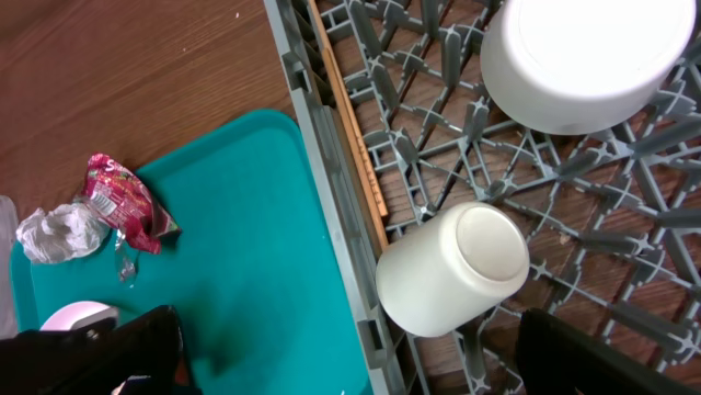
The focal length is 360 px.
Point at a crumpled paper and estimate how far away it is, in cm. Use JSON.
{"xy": [54, 233], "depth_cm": 38.2}
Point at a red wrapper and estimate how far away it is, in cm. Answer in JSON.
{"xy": [121, 203], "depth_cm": 37.8}
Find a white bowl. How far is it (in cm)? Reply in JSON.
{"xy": [582, 55], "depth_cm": 20.4}
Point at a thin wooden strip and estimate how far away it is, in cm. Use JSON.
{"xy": [351, 131], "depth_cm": 31.3}
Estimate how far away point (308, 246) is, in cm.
34.1
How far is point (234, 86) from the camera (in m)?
0.386
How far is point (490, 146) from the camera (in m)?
0.298
